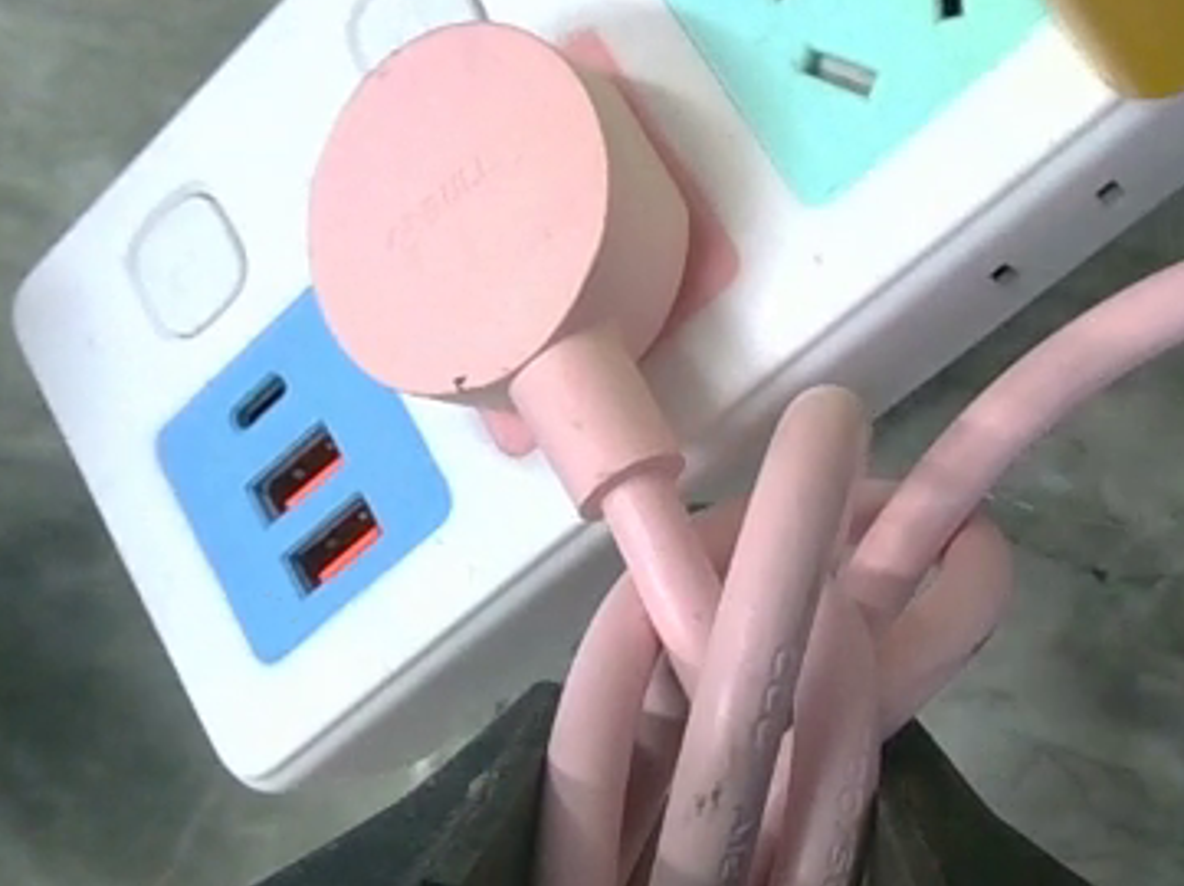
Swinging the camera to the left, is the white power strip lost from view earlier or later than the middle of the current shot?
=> Later
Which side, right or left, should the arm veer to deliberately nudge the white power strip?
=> Left
